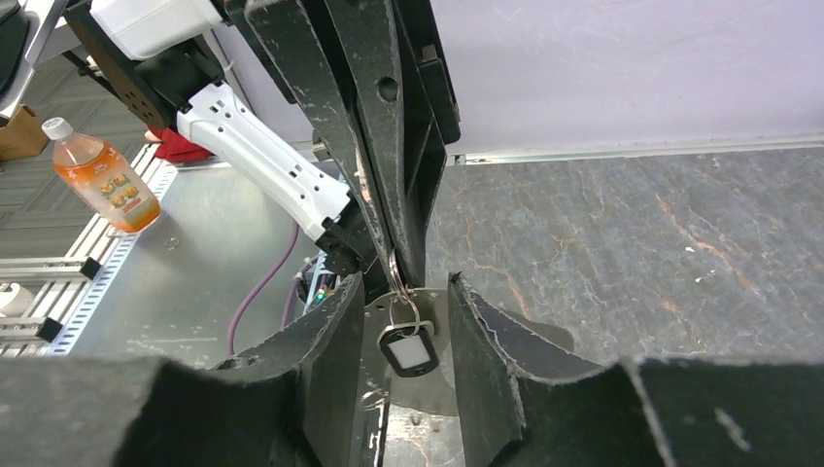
How wide is the orange bottle located at x=92, y=167, so I know how far to open the claw, in cm? Answer in JSON. -> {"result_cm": 8.5}
Say the depth of the orange bottle located at x=92, y=167. (in cm) Answer in JSON. -> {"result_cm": 61.1}
